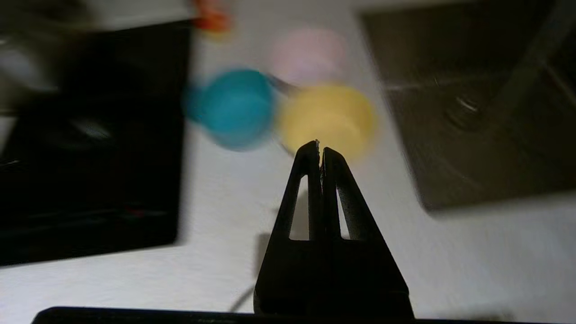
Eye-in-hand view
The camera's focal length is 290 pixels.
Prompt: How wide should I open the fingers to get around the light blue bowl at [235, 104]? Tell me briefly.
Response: Just about 12.2 cm.

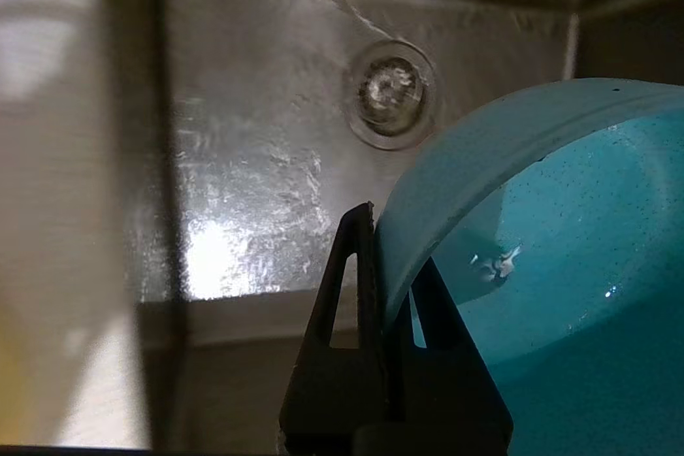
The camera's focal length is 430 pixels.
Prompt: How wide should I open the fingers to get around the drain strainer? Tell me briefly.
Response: Just about 10.7 cm.

